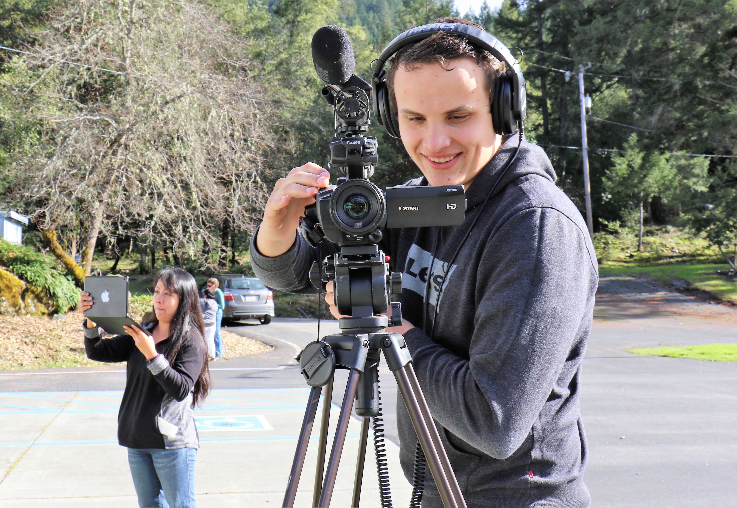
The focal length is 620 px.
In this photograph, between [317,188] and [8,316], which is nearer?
[317,188]

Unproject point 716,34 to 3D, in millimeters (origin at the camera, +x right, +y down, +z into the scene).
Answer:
(13912, -8768, 24578)

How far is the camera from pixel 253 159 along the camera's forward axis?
1748cm

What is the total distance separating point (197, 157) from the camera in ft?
47.3

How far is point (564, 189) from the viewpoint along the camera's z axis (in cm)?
3512

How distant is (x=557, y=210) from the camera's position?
1438 mm

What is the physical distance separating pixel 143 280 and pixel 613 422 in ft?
90.6

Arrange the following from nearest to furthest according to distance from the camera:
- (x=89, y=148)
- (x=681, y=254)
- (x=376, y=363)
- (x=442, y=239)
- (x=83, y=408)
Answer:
(x=376, y=363)
(x=442, y=239)
(x=83, y=408)
(x=89, y=148)
(x=681, y=254)

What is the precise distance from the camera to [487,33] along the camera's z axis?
1602 millimetres

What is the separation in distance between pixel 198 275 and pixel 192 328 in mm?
27641

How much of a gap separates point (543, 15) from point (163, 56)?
3235 centimetres

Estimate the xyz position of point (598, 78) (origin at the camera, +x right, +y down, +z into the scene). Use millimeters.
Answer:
(14149, -10751, 37781)

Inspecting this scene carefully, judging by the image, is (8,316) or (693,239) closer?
(8,316)

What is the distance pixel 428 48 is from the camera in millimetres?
1539

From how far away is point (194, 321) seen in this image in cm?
425

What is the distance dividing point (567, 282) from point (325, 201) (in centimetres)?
59

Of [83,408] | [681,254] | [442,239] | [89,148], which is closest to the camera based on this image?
[442,239]

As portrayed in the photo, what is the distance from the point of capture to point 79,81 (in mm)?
13953

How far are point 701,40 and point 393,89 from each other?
28.1 meters

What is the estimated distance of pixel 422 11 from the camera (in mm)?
42125

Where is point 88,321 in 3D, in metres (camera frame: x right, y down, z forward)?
(-1.79, 0.43, 3.93)

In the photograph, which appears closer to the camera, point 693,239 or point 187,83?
point 187,83

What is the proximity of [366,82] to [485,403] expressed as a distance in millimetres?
891
